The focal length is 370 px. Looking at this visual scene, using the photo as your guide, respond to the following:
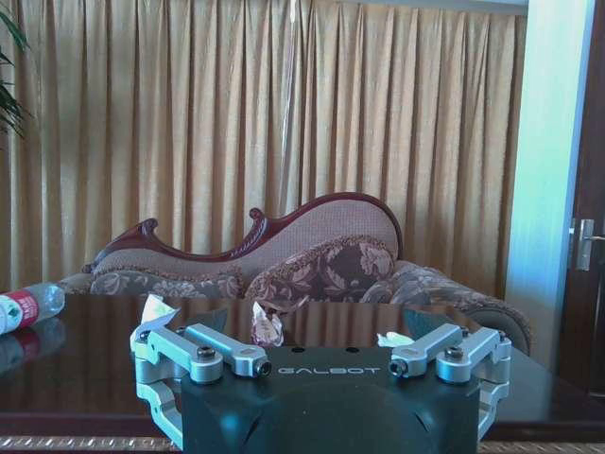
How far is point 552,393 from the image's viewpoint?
48.0cm

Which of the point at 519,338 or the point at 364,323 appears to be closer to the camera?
the point at 364,323

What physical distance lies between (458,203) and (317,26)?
1.558 meters

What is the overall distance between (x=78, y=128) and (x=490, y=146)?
2806 mm

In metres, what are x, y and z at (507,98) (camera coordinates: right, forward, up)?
(1.458, 2.564, 0.913)

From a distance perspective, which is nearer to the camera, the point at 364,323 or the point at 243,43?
the point at 364,323

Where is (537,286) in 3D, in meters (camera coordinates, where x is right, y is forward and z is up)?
(1.284, 1.972, -0.305)

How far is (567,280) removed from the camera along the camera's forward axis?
1.750m

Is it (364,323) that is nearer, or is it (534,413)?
(534,413)

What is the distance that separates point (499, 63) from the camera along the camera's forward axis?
8.453ft

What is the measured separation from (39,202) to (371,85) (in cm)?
236.5

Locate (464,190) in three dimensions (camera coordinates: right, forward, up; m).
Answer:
(1.185, 2.630, 0.278)

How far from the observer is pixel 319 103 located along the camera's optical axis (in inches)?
98.86

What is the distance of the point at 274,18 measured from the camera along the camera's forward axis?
7.906ft

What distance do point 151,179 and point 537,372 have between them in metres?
2.398

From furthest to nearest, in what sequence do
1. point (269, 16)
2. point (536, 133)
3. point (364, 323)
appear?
1. point (269, 16)
2. point (536, 133)
3. point (364, 323)

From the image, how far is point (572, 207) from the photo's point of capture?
1745mm

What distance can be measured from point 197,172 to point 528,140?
2034mm

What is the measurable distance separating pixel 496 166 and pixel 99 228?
2786 mm

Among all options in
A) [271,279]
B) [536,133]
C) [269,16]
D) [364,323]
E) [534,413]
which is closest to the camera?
[534,413]

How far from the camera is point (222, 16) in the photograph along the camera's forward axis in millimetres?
2403

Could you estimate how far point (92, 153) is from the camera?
7.973 feet

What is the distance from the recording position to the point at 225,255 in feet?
6.570
